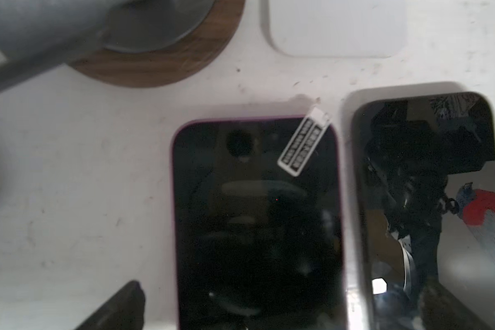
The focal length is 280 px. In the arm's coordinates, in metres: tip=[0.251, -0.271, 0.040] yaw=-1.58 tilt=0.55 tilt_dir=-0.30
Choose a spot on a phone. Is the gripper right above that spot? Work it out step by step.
Phone: pixel (260, 289)
Spot straight below the gripper: (267, 268)
Offset right in the picture ≈ -0.003 m
Offset up in the picture ≈ -0.008 m
Picture right, in the arm's axes = (cos(yaw), sin(yaw)) = (cos(-1.58), sin(-1.58)) = (-0.009, -1.000)
Picture up, in the arm's axes = (-sin(yaw), cos(yaw)) = (1.000, -0.009)
Move = offset right × picture right + offset up × picture up = -0.003 × (-0.009, -1.000) + (-0.008) × (1.000, -0.009) = (-0.008, 0.003) m
Target = tip + move = (0.251, -0.271) + (-0.008, 0.003) = (0.243, -0.268) m
Distance to move = √((-0.008)² + 0.003²) = 0.009 m
Lined up (within 0.02 m)? 0.009 < 0.02, so yes
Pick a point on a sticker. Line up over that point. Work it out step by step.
Sticker: pixel (296, 154)
Spot straight below the gripper: (267, 268)
Offset right in the picture ≈ 0.013 m
Offset up in the picture ≈ 0.043 m
Picture right, in the arm's axes = (cos(yaw), sin(yaw)) = (cos(-1.58), sin(-1.58)) = (-0.009, -1.000)
Picture up, in the arm's axes = (-sin(yaw), cos(yaw)) = (1.000, -0.009)
Move = offset right × picture right + offset up × picture up = 0.013 × (-0.009, -1.000) + 0.043 × (1.000, -0.009) = (0.043, -0.013) m
Target = tip + move = (0.251, -0.271) + (0.043, -0.013) = (0.294, -0.284) m
Distance to move = √(0.043² + (-0.013)²) = 0.045 m
Lined up to begin with (within 0.02 m)? 0.045 ≥ 0.02, so no
